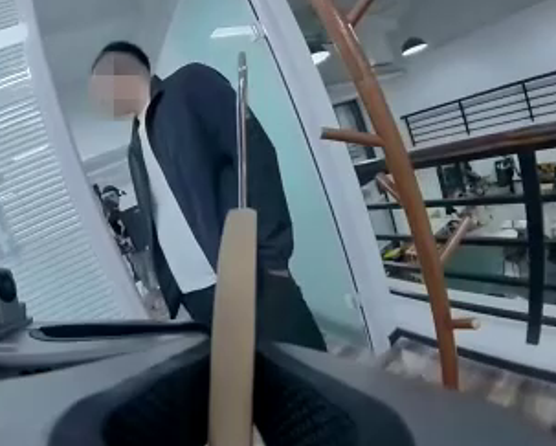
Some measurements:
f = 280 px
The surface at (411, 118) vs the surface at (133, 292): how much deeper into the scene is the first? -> around 6.0 metres
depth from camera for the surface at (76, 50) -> around 2.5 metres
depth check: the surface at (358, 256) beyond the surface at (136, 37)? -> no
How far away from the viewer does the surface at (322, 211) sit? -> around 1.4 metres
